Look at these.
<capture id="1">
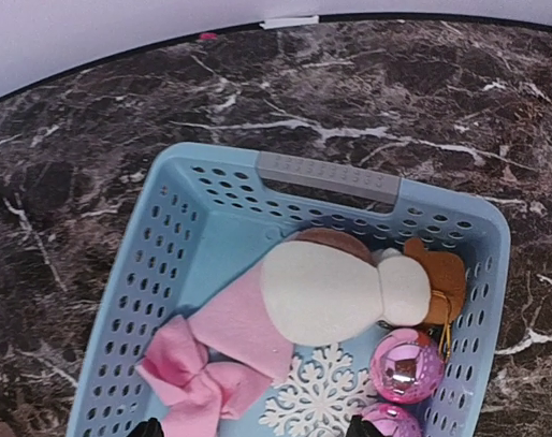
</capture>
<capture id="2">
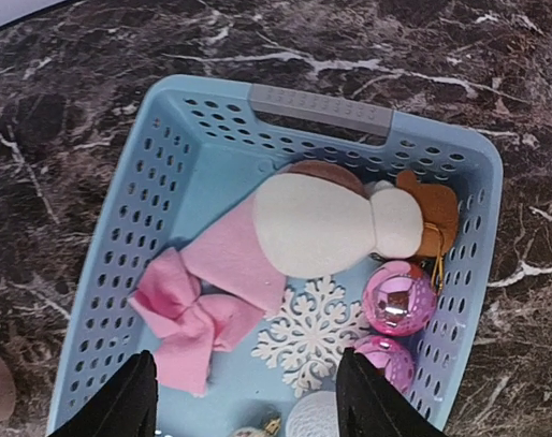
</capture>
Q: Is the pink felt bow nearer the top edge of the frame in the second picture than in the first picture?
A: yes
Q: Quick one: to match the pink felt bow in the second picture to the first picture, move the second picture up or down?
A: down
